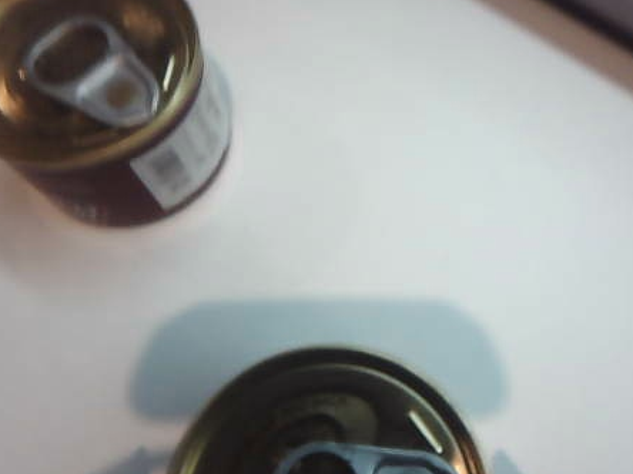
Is it the case that the surface at (241, 63) is closer to the camera than the surface at (154, 181)? (Y/N)
Answer:
N
For this image, is the camera closer to the surface at (535, 33) or not, when compared with the surface at (401, 376)? (Y/N)
Answer:
N
What's the z-distance of the surface at (424, 363) from the camera?
Answer:
around 14.9 cm
Can you tell me which is farther away, the surface at (32, 373) or the surface at (445, 403)?
Answer:
the surface at (32, 373)
